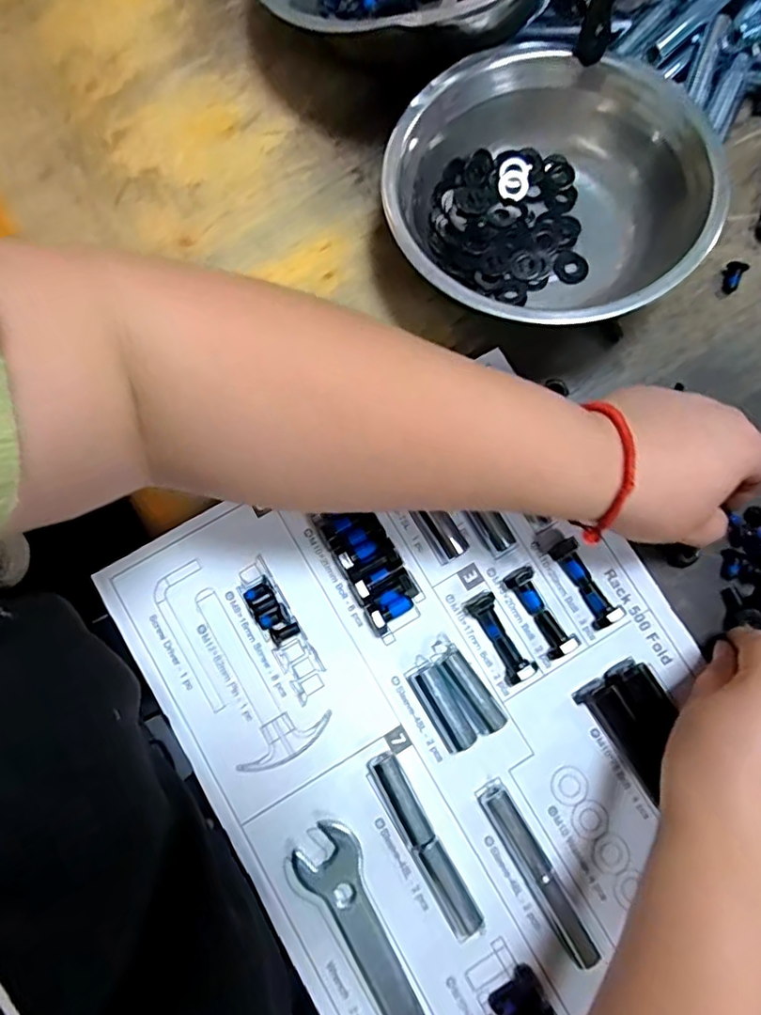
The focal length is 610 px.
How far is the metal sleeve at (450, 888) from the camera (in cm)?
32.5
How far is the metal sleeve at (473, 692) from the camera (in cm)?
34.1
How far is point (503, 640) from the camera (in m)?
0.338
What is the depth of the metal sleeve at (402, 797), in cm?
33.0
